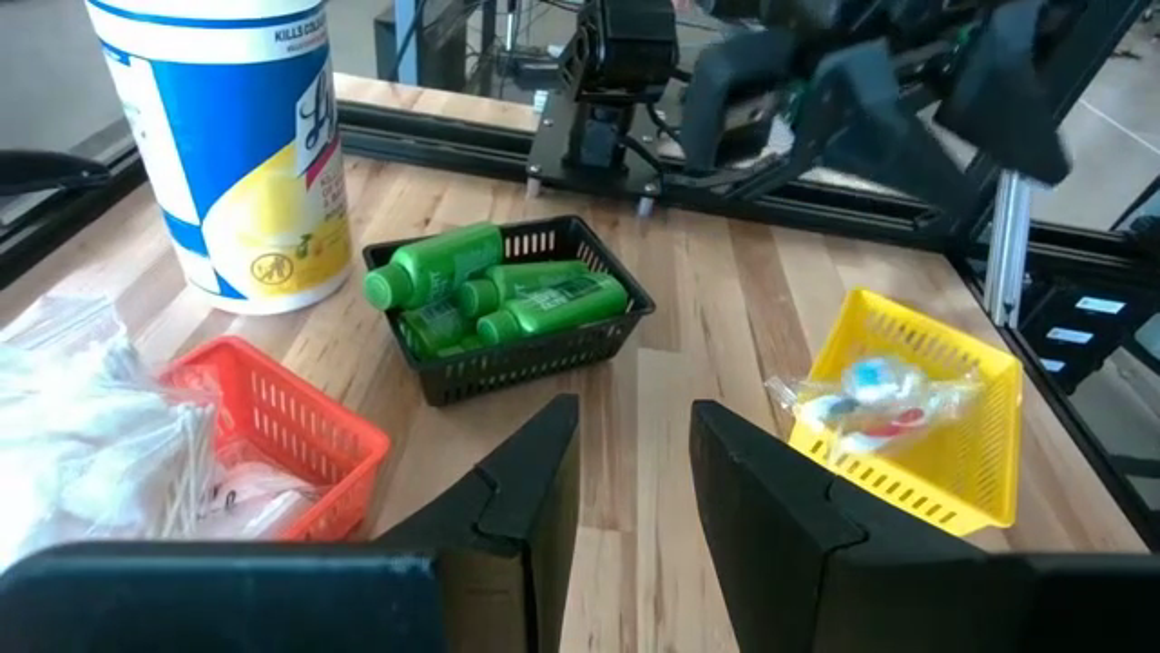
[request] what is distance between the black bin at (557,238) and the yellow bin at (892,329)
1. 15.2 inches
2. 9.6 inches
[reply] 2
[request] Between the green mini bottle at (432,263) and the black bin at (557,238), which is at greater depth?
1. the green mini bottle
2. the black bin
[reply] 2
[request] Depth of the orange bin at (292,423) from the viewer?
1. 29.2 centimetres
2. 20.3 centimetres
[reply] 1
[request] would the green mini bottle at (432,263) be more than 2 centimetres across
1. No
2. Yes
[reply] 2
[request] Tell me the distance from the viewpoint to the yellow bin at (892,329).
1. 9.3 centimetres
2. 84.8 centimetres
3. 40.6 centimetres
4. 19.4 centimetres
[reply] 3
